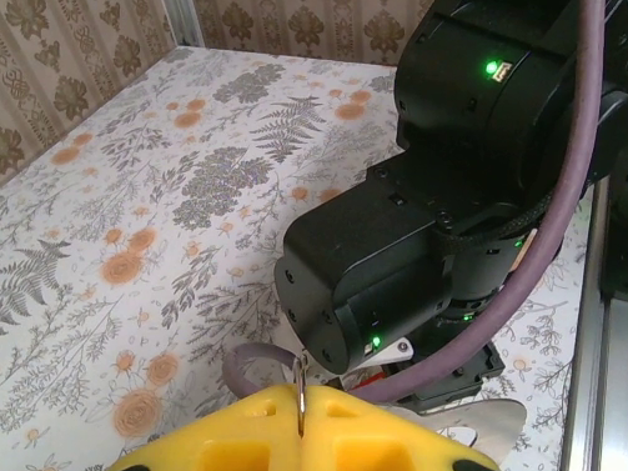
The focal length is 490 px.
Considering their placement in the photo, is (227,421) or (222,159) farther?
(222,159)

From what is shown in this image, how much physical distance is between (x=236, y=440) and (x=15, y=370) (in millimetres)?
464

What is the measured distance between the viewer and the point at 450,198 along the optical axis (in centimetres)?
20.5

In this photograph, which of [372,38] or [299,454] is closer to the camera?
[299,454]

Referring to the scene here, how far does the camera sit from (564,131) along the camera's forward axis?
0.177 metres

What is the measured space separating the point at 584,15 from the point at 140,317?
427 mm

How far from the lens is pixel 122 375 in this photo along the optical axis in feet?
1.391

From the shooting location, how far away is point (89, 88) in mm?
785

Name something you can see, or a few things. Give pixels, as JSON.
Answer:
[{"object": "keyring", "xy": [300, 386]}]

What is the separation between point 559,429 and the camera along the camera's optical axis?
0.359 metres

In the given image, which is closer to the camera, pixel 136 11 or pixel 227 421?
pixel 227 421

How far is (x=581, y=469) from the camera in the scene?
0.340 meters

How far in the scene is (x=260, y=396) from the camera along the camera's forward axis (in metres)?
0.083

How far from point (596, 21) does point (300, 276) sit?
0.136 meters

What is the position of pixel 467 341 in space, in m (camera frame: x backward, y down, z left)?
(-0.156, 0.034, -0.048)

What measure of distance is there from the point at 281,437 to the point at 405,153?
0.178m

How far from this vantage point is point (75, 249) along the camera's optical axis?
0.543m

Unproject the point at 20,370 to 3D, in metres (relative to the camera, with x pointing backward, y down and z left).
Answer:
(-0.437, 0.125, 0.273)
